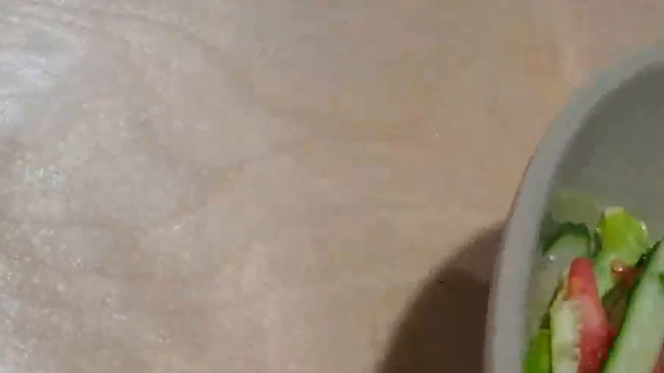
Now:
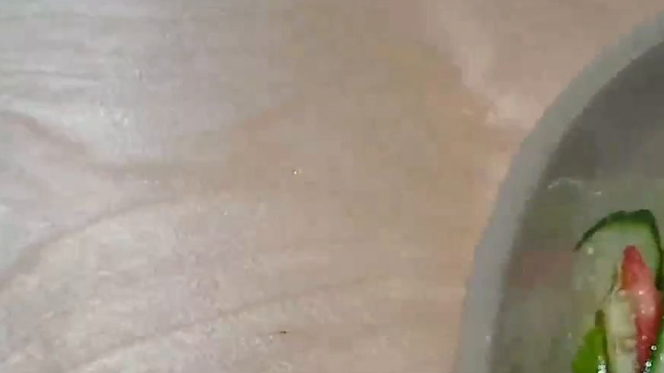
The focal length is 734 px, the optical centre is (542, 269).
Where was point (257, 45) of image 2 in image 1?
[394, 7]
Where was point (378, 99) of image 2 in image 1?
[495, 79]
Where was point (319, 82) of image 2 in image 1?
[448, 54]
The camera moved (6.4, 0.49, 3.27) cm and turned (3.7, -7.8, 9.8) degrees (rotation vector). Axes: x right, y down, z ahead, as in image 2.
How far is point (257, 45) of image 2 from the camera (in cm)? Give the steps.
In image 1: (394, 7)
Lens distortion: small
Without the rotation = (394, 7) rotated by (-3.7, 7.8, -9.8) degrees = (461, 83)
Shift in x = 461 - 257 = 204 px
Pixels from centre = 461 - 542 = -81 px
Depth = (focal length * move right - pixels from centre * move ahead) / shift = (734 * 6.4 - (-81) * 3.27) / 204 = (4697.6 - (-264.87)) / 204 = 4962.47 / 204 = 24.3 cm
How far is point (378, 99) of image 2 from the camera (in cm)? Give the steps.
In image 1: (495, 79)
Lens distortion: small
Without the rotation = (495, 79) rotated by (-3.7, 7.8, -9.8) degrees = (567, 131)
Shift in x = 567 - 378 = 189 px
Pixels from centre = 567 - 542 = 25 px
Depth = (focal length * move right - pixels from centre * move ahead) / shift = (734 * 6.4 - 25 * 3.27) / 189 = (4697.6 - 81.75) / 189 = 4615.85 / 189 = 24.4 cm
